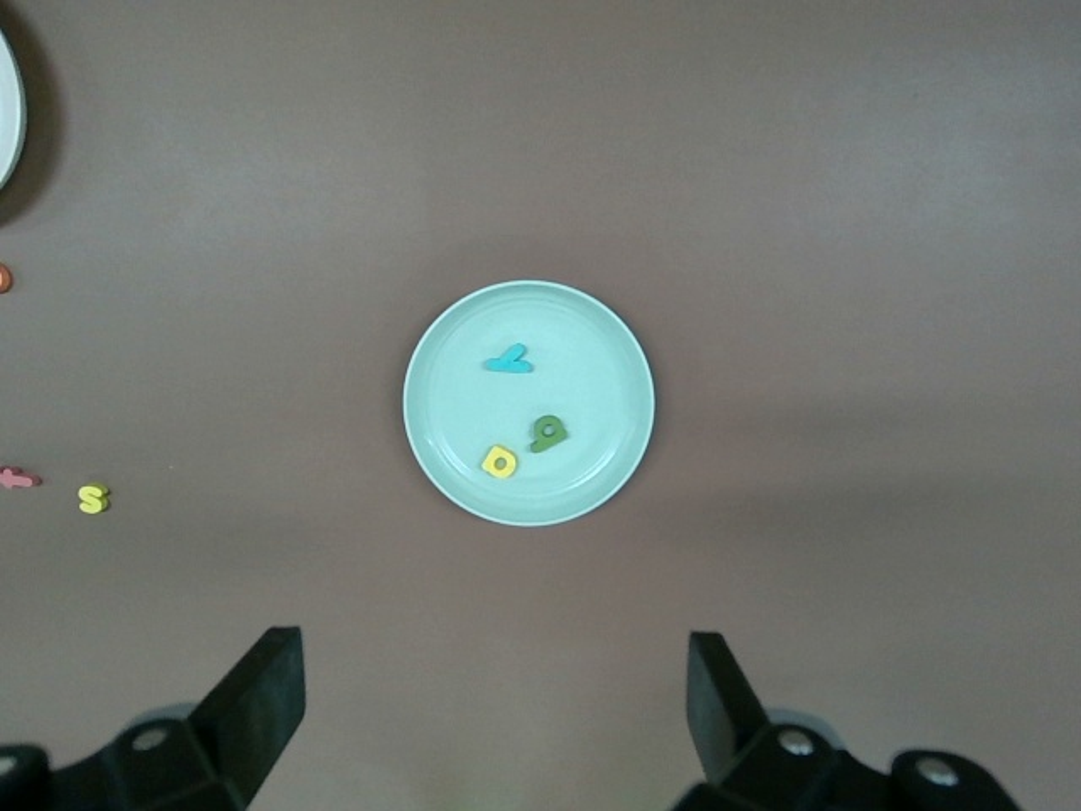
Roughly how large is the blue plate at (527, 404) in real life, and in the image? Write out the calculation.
Actual span: about 19.8 cm
Opposite edges: (404, 402), (654, 402)
Span in pixels = 654 - 404 = 250 px
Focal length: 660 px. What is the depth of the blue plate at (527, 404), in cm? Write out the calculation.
Depth = focal length * actual span / span in pixels = 660 * 19.8 / 250 = 52.3 cm
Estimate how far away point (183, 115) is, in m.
0.498
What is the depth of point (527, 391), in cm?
53.5
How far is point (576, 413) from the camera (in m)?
0.538
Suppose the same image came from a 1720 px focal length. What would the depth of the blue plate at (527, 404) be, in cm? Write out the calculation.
Depth = focal length * actual span / span in pixels = 1720 * 19.8 / 250 = 136.2 cm
